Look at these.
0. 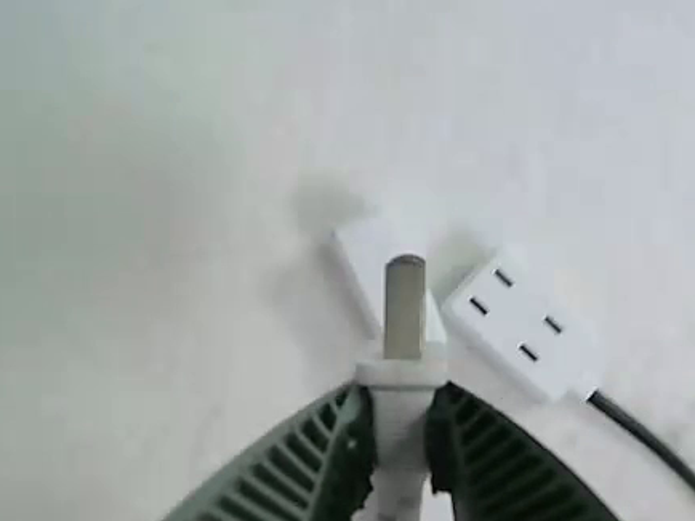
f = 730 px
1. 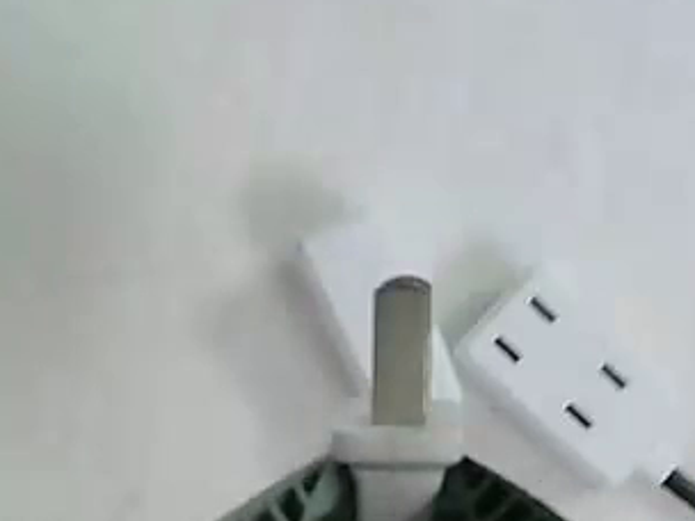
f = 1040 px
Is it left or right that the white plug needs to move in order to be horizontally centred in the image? Left.
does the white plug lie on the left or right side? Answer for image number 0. Right.
